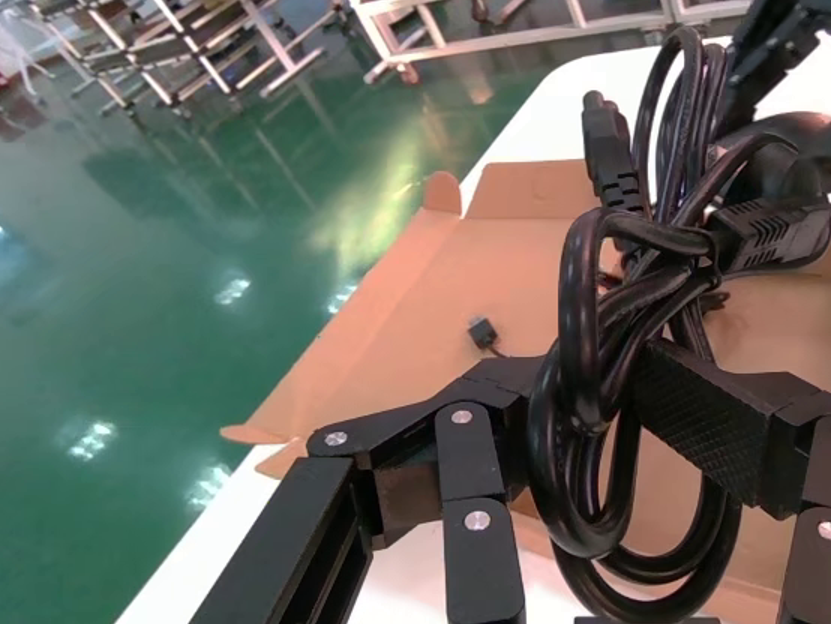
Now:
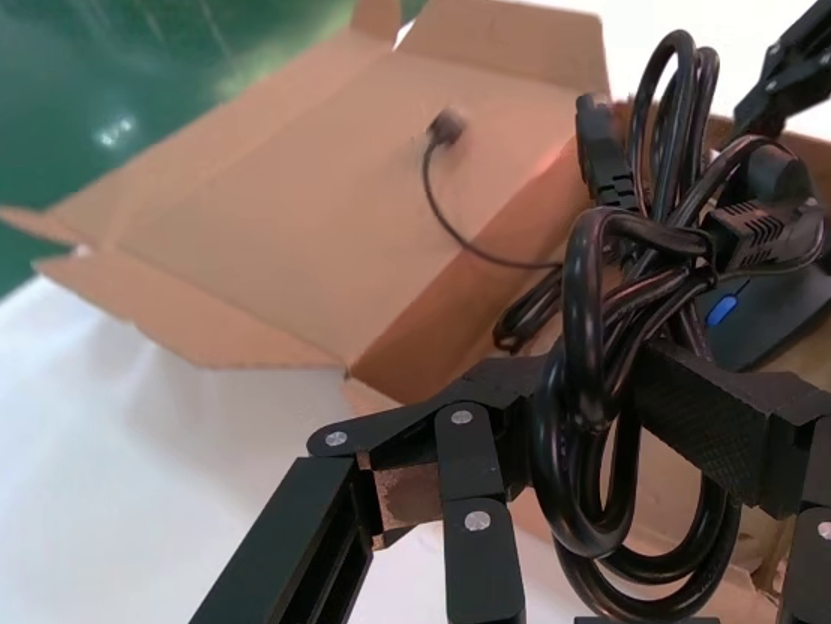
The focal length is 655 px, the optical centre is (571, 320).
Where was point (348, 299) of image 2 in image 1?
hidden
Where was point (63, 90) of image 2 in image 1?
[193, 279]
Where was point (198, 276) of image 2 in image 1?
hidden
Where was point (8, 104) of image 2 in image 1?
[154, 303]
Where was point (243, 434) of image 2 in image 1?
[422, 562]
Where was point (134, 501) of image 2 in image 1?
out of view
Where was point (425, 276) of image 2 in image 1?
hidden
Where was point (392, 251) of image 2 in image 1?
hidden
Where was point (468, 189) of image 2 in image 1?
[546, 330]
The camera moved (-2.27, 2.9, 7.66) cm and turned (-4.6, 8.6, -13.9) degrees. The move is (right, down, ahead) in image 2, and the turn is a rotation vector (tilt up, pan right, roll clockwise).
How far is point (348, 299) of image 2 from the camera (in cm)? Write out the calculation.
Match in image 1: hidden, so can't triangulate
Depth ≈ 29.1 cm
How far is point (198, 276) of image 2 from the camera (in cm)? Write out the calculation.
Match in image 1: hidden, so can't triangulate
Depth ≈ 30.7 cm
